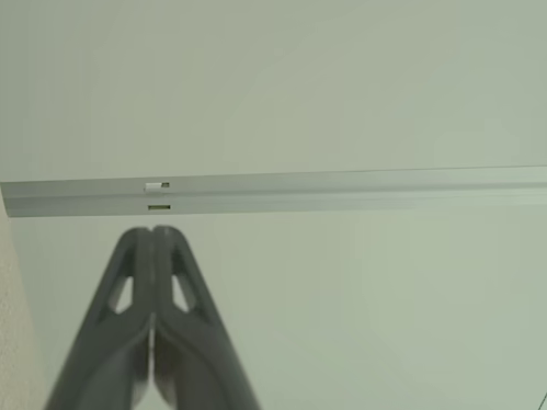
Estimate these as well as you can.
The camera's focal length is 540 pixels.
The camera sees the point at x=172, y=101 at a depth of 70 cm.
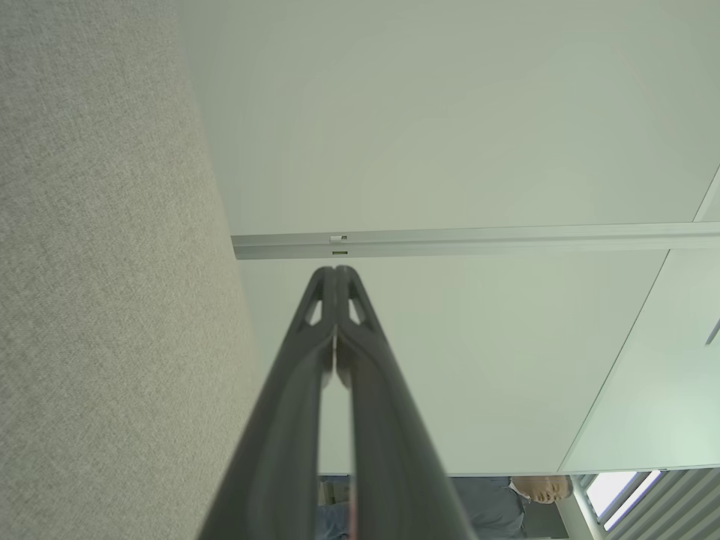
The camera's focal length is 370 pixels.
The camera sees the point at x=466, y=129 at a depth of 63 cm.
